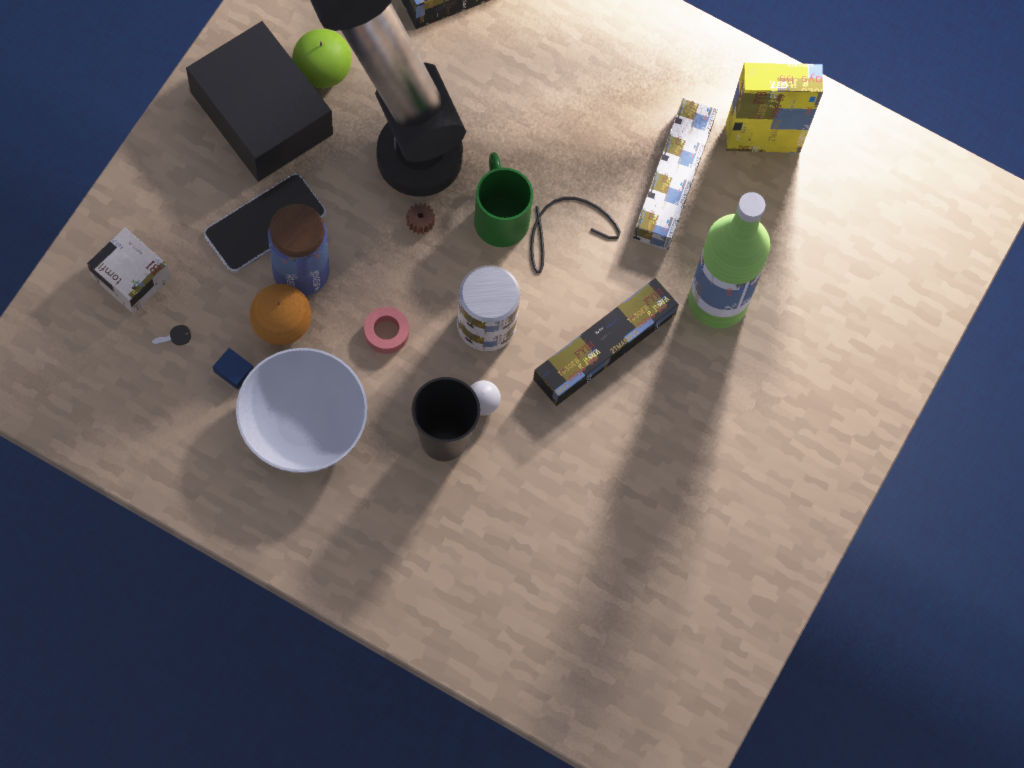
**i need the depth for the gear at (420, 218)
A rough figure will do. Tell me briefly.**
3.0m or so.

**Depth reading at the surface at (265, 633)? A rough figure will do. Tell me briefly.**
The surface at (265, 633) sits about 3.6m away.

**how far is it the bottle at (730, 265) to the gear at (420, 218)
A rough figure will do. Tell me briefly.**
About 0.4m.

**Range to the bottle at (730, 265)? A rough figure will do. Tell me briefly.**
Depth: 2.8m.

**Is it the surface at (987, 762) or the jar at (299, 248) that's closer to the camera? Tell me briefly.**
That would be the jar at (299, 248).

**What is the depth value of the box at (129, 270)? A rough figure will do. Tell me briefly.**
Its depth is about 2.9m.

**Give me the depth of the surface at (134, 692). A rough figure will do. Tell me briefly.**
Somewhere near 3.5m.

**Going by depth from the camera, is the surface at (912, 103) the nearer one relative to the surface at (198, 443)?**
No

